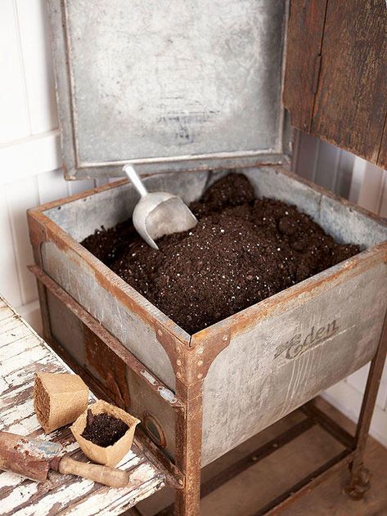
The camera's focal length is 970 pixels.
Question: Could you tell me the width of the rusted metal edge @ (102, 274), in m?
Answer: 0.03 metres

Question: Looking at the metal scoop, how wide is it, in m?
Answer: 0.10 metres

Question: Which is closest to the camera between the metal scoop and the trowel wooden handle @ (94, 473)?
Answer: The trowel wooden handle

